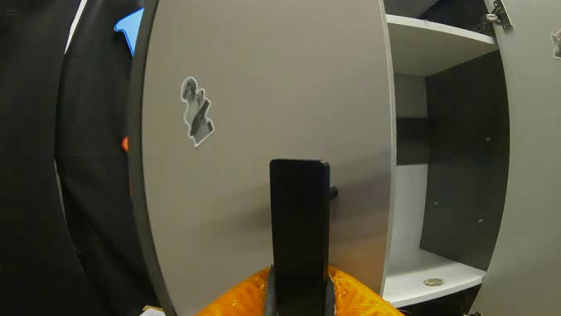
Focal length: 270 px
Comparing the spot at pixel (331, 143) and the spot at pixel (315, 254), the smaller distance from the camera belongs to the spot at pixel (315, 254).
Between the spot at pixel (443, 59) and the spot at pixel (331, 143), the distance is 36 centimeters.
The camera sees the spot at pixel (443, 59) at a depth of 36 centimeters.
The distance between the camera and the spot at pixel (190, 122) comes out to 20 centimeters.
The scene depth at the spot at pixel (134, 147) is 20 centimeters.
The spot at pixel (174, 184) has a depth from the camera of 21 centimeters.
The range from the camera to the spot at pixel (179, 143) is 20 centimeters.
